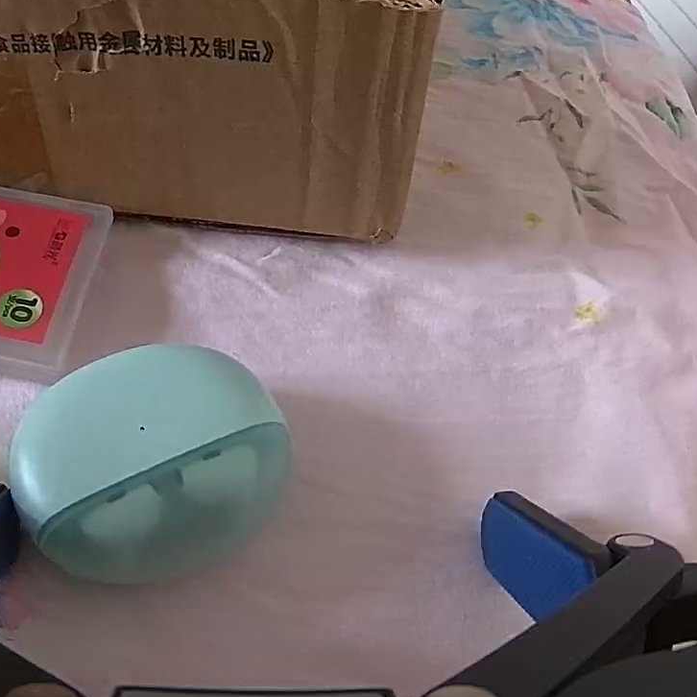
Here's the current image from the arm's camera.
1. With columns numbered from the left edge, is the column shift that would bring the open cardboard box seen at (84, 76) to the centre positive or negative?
positive
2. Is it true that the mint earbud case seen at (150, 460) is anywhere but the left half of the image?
no
